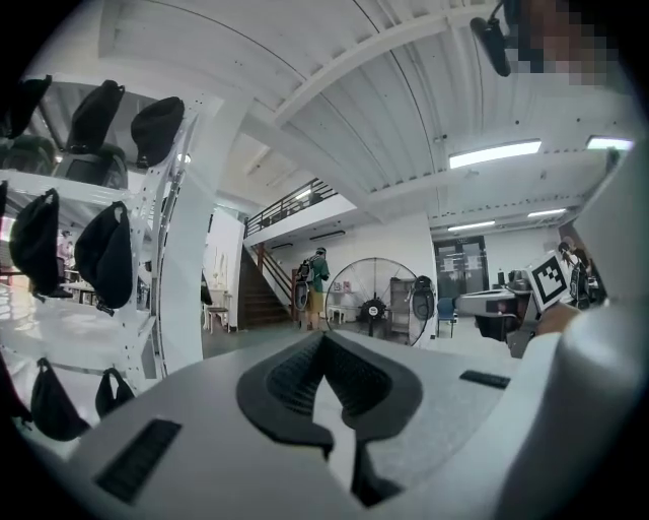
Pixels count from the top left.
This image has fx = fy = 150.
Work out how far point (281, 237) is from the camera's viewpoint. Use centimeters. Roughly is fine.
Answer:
499 cm
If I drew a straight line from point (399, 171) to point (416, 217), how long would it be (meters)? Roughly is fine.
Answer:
1.63 m
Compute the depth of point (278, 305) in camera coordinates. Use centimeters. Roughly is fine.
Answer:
408 cm
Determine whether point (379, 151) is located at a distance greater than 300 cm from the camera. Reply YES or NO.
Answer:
NO
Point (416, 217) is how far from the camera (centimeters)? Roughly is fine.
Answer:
323 cm
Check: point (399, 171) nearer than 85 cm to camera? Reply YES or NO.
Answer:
NO
